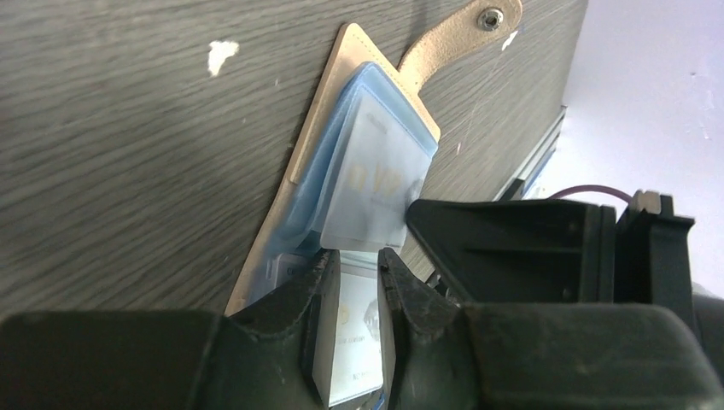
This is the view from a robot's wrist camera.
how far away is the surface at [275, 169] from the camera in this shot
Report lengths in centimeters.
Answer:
12 centimeters
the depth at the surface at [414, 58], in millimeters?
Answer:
158 millimeters
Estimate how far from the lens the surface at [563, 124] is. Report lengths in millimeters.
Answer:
566 millimeters
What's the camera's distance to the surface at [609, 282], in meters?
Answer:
0.13 meters
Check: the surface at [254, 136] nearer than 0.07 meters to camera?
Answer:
no
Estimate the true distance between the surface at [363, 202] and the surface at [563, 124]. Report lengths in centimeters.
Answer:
53 centimeters
